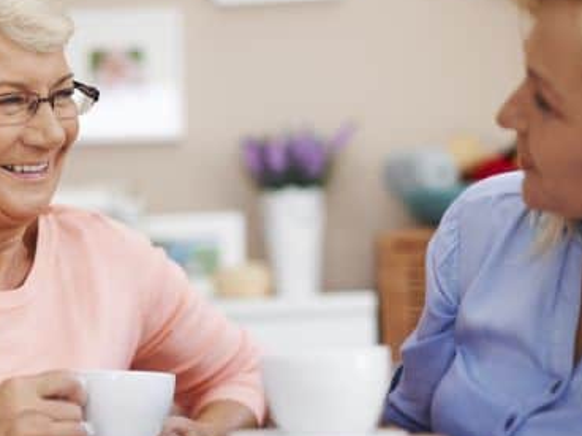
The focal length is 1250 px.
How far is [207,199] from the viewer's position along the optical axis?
13.3ft

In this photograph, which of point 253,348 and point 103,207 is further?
point 103,207

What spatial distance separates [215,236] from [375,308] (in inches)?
21.6

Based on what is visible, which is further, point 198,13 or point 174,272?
point 198,13

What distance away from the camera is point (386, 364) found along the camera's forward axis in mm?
1162

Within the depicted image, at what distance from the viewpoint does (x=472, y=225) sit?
1473mm

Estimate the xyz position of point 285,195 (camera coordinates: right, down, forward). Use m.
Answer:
(-0.02, -0.07, 3.81)

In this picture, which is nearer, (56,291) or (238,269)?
(56,291)

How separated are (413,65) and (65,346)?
2688mm

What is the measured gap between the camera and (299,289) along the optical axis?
3848 mm

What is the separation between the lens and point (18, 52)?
1510 millimetres

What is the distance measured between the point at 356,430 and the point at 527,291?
35cm

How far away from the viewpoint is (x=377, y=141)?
4062mm

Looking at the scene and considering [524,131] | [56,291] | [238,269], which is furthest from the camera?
[238,269]

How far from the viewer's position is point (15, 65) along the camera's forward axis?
4.95 feet

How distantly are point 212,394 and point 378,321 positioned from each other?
7.26 ft

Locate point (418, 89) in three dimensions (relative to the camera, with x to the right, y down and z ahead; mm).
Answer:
(411, -417, 4075)

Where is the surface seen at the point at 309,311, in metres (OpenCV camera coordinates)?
(0.05, 0.28, 3.70)

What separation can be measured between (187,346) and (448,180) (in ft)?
7.06

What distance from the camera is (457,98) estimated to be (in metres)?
4.09

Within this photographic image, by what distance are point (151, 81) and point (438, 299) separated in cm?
268

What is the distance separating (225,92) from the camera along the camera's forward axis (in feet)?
13.2

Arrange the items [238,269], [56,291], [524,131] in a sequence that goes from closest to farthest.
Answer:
[524,131]
[56,291]
[238,269]
